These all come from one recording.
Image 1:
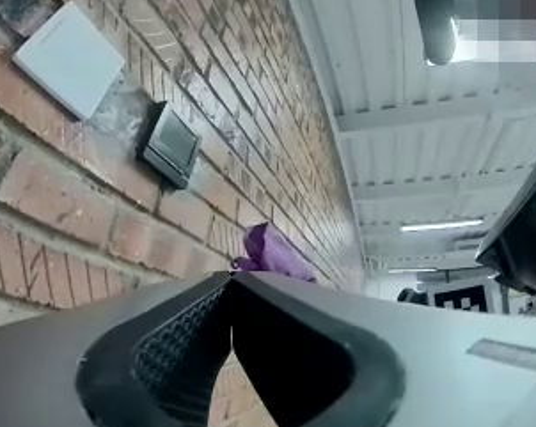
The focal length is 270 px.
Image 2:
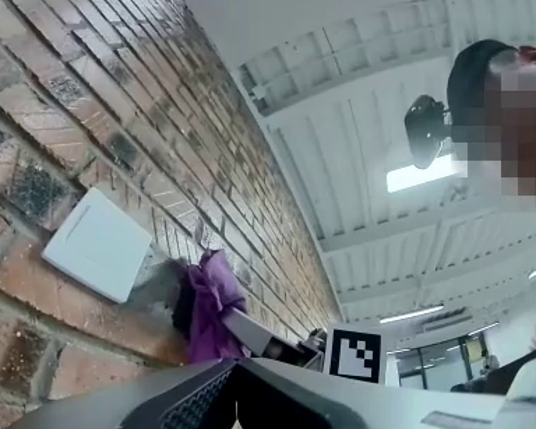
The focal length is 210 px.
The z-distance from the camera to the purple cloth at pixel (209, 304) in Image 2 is 23.9 cm.
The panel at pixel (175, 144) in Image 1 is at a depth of 32.0 cm.
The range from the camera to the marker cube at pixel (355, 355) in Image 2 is 17.6 cm.
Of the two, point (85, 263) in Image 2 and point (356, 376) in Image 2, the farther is point (356, 376) in Image 2.
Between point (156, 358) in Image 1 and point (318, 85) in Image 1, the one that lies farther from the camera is point (318, 85) in Image 1.
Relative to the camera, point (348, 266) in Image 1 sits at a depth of 231.0 cm.
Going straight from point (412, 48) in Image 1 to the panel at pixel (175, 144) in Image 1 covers 185.7 cm.
